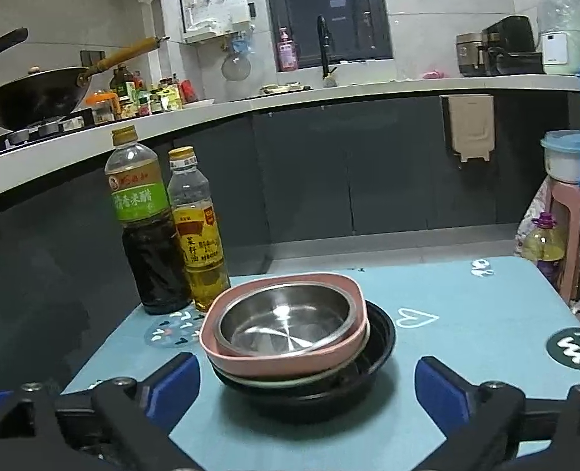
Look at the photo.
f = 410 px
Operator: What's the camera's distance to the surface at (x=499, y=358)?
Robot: It's 35 cm away.
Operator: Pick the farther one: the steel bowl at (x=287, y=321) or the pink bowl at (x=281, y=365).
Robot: Farther: the steel bowl
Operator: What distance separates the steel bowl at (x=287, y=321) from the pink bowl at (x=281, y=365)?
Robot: Estimated: 9 cm.
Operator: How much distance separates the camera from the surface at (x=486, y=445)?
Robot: Roughly 6 cm.
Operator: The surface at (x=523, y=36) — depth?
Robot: 143 cm or so.
